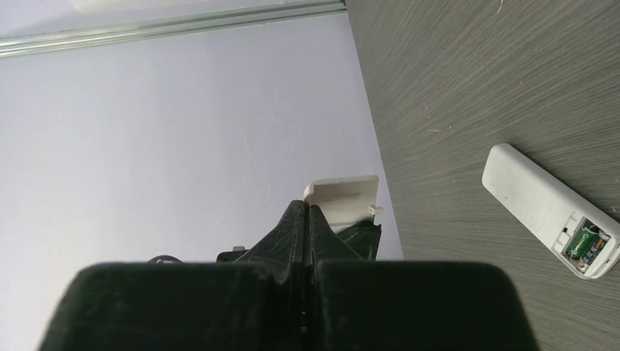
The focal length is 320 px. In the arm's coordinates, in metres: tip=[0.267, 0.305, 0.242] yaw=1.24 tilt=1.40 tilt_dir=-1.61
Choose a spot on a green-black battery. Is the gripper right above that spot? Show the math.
Green-black battery: at (585, 242)
Where the gripper would land: (344, 205)
Error right in the image ≈ 0.033 m
Error up in the image ≈ -0.096 m
Image right, in the arm's axes = (cos(yaw), sin(yaw)) = (cos(1.24), sin(1.24)) = (0.325, 0.946)
Image up, in the arm's axes = (-sin(yaw), cos(yaw)) = (-0.946, 0.325)
Move = error right · image right + error up · image up = 0.033 · (0.325, 0.946) + (-0.096) · (-0.946, 0.325) = (0.102, 0.000) m
Target = tip + move = (0.267, 0.305) + (0.102, 0.000) = (0.369, 0.305) m
Distance to move = √(0.102² + 0.000²) = 0.102 m
Lined up (within 0.02 m)? 0.102 ≥ 0.02, so no
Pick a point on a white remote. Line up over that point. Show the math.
White remote: at (545, 209)
Where the gripper would land: (344, 205)
Error right in the image ≈ 0.000 m
Error up in the image ≈ -0.112 m
Image right, in the arm's axes = (cos(yaw), sin(yaw)) = (cos(1.24), sin(1.24)) = (0.325, 0.946)
Image up, in the arm's axes = (-sin(yaw), cos(yaw)) = (-0.946, 0.325)
Move = error right · image right + error up · image up = 0.000 · (0.325, 0.946) + (-0.112) · (-0.946, 0.325) = (0.106, -0.036) m
Target = tip + move = (0.267, 0.305) + (0.106, -0.036) = (0.373, 0.269) m
Distance to move = √(0.106² + (-0.036)²) = 0.112 m
Lined up before moving (within 0.02 m)? 0.112 ≥ 0.02, so no
